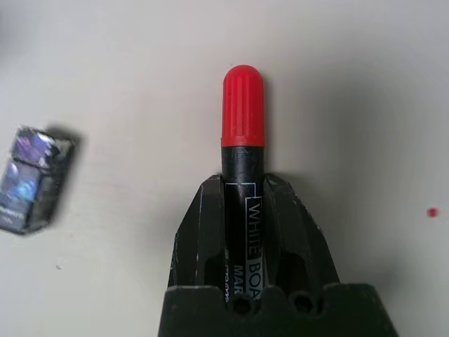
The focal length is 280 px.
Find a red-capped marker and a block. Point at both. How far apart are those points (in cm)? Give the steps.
Red-capped marker: pixel (243, 105), depth ≈ 11.3 cm
Block: pixel (32, 181), depth ≈ 11.2 cm
Offset in the image plane ≈ 9.2 cm
Depth offset = 11.3 - 11.2 = 0.1 cm
Distance = √(offset in the image plane² + depth offset²) = √(9.2² + 0.1²) = 9.2 cm
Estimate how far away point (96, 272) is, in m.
0.123
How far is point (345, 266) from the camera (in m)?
0.126
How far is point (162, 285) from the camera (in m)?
0.122
